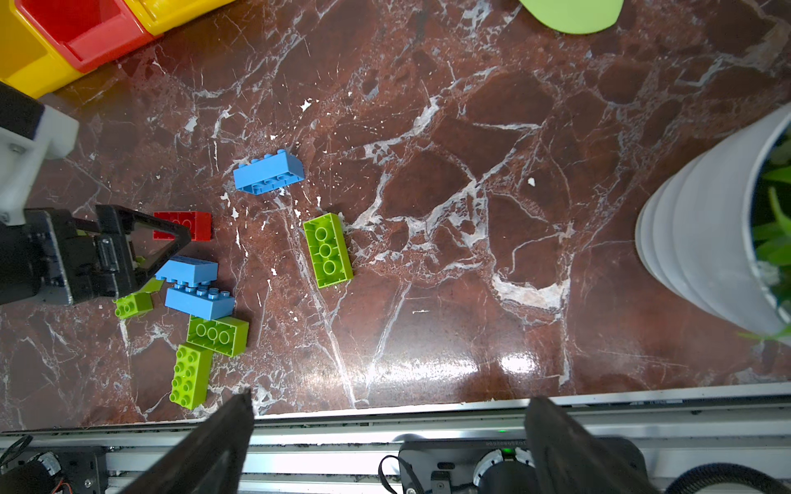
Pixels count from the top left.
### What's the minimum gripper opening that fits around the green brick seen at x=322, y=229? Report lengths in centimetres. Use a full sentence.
A grasp on the green brick seen at x=322, y=229 requires a jaw opening of about 3.9 cm.

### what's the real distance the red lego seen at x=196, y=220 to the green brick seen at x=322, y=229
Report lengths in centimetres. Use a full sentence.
The estimated distance from the green brick seen at x=322, y=229 to the red lego seen at x=196, y=220 is 15.4 cm.

